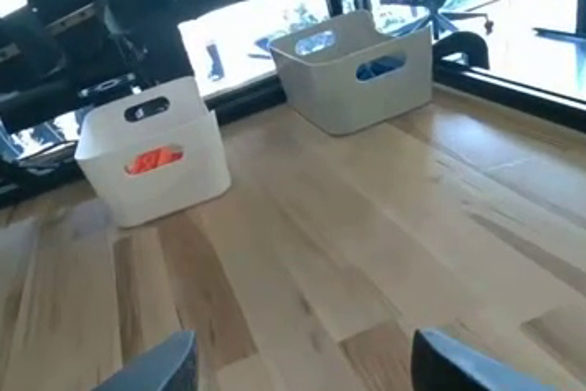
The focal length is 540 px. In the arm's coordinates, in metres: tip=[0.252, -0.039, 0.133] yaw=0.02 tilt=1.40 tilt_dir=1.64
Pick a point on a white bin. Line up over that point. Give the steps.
White bin: at (154, 158)
Spot straight below the gripper: below the image
Offset right in the image ~ -0.131 m
Offset up in the image ~ 0.390 m
Image right, in the arm's axes = (cos(yaw), sin(yaw)) = (cos(0.02), sin(0.02)) = (1.000, 0.020)
Image up, in the arm's axes = (-sin(yaw), cos(yaw)) = (-0.020, 1.000)
Move = offset right * image right + offset up * image up = -0.131 * (1.000, 0.020) + 0.390 * (-0.020, 1.000) = (-0.139, 0.387) m
Target = tip + move = (0.252, -0.039) + (-0.139, 0.387) = (0.113, 0.348) m
Distance to move = sqrt((-0.139)**2 + 0.387**2) = 0.411 m
Lined up before moving (within 0.02 m)? 0.411 >= 0.02, so no
